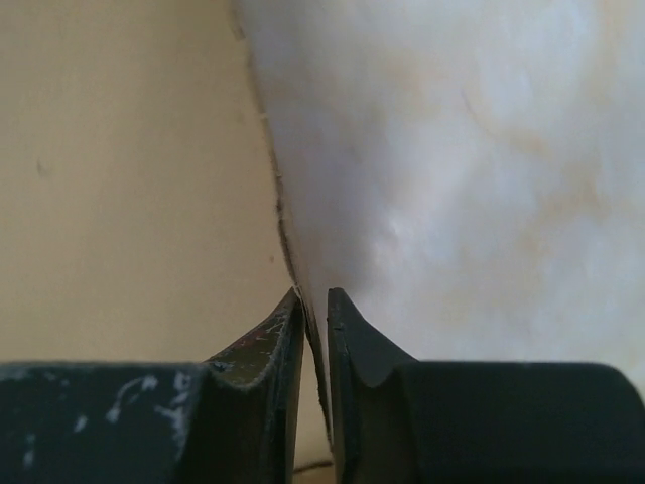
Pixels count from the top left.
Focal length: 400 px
I want to know how far the point at column 409, row 248 is from the camera. Answer in a sentence.
The camera is 0.165 meters from the point at column 409, row 248.

Of the point at column 182, row 392 and the point at column 552, row 44, which one is farther from the camera? Answer in a sentence.
The point at column 552, row 44 is deeper.

distance from camera to the point at column 182, row 137? Answer in a sentence.
The depth is 0.152 meters.

Tell me the distance between the camera and the point at column 108, row 175. Tell me briefly.
Maybe 0.156 meters.

